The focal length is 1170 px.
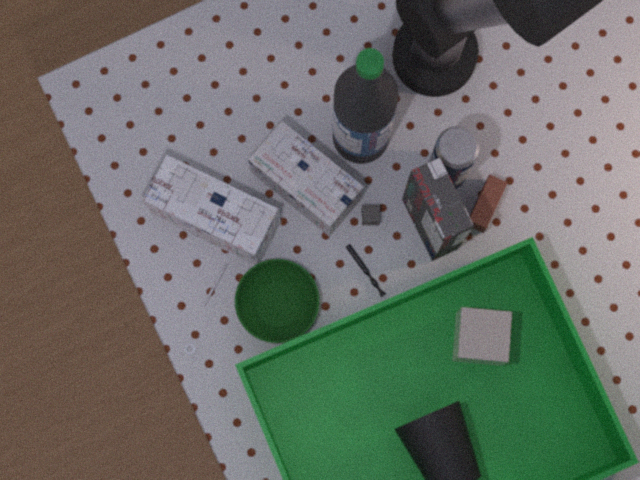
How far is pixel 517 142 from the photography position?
5.094 ft

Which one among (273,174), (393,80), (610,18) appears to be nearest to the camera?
(393,80)

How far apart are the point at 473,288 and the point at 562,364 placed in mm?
148

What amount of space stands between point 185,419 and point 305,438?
777 millimetres

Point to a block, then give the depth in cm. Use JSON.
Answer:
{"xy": [487, 202], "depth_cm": 150.7}

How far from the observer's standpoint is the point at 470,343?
1440mm

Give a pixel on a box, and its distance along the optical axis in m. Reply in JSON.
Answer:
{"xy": [305, 178], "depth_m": 1.470}

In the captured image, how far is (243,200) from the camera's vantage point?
1.446m

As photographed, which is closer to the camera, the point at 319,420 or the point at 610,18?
the point at 319,420

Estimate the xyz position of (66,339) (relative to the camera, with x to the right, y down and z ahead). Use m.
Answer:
(-0.485, 0.190, 2.243)

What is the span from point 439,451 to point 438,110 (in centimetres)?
45.5

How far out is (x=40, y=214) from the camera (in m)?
2.287

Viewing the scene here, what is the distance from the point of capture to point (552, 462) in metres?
1.475

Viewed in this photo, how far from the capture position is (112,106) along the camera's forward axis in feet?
5.126

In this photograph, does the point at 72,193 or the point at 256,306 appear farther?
the point at 72,193

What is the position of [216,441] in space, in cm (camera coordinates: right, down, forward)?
(-13.1, 25.5, 148.3)

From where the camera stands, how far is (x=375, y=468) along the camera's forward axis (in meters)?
1.474

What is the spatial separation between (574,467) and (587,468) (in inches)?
0.64

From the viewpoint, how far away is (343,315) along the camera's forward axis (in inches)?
59.52
